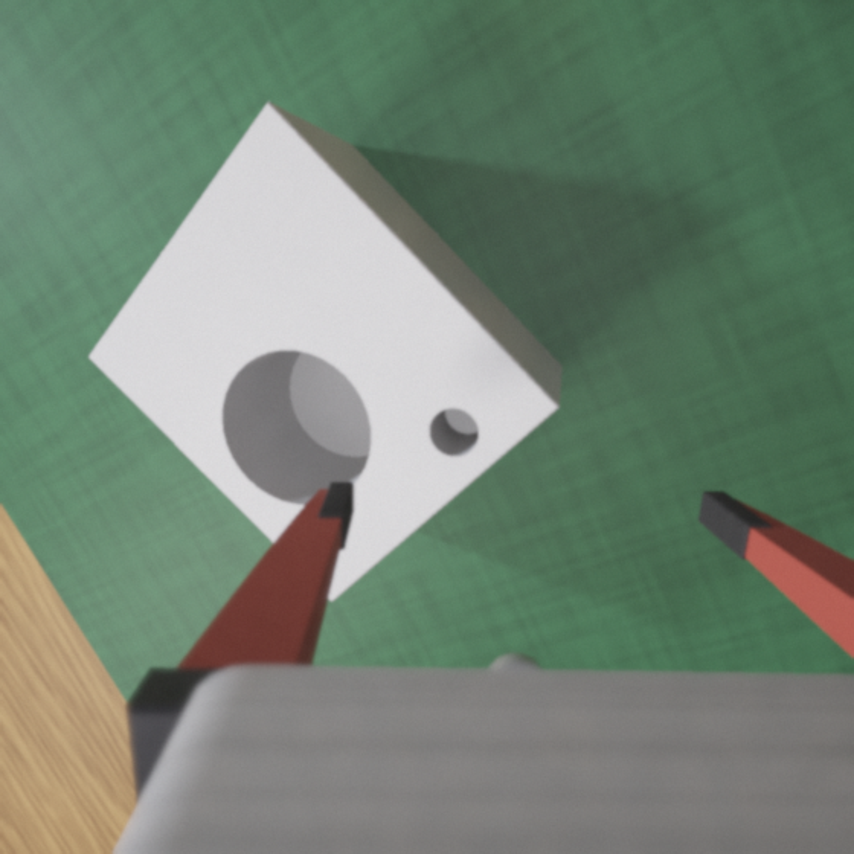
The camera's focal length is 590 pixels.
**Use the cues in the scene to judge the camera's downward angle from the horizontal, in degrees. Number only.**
69

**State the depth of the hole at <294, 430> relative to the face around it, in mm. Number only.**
44

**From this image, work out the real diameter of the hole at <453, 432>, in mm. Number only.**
13

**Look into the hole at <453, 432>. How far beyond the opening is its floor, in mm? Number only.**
22

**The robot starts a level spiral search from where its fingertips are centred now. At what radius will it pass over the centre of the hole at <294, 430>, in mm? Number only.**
66

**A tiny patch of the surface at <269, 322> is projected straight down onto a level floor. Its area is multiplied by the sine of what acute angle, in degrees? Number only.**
90

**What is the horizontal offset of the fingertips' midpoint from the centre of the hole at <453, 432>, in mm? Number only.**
23

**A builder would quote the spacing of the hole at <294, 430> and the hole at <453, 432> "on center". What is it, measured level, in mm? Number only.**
45

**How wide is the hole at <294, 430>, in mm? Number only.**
45

